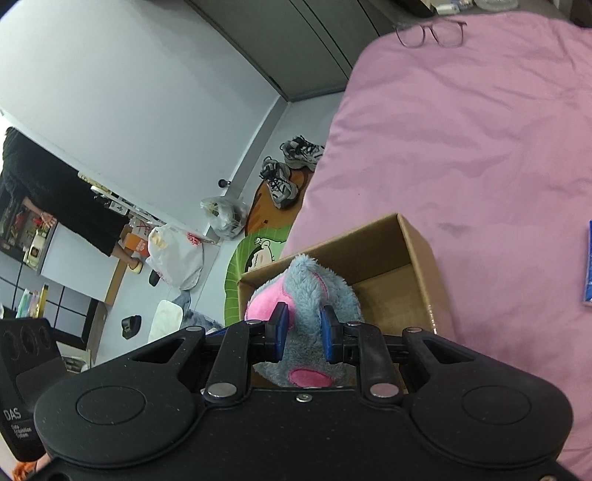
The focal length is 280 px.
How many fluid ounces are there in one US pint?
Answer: There are 16 US fluid ounces in one US pint.
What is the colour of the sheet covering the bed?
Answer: Pink
Do you think the box at (x=414, y=266) or the surface at (x=182, y=160) is closer to the camera? Tell me briefly.
Answer: The box at (x=414, y=266), it seems.
Distance, the surface at (x=182, y=160) to the box at (x=414, y=266)? Answer in millimeters. Tell me briefly.
Answer: Roughly 1227 millimeters in a straight line.
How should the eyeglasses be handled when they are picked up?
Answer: They should be gripped gently by the frame, without touching or pressing on the lenses.
How far away from the viewer does the surface at (x=507, y=91) sit? Answer in millimeters. Tell me briefly.
Answer: 242 millimeters, roughly.
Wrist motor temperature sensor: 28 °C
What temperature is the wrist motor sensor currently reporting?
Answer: The wrist motor sensor is reporting a temperature of 28 °C.
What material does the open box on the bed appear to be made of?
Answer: Brown cardboard
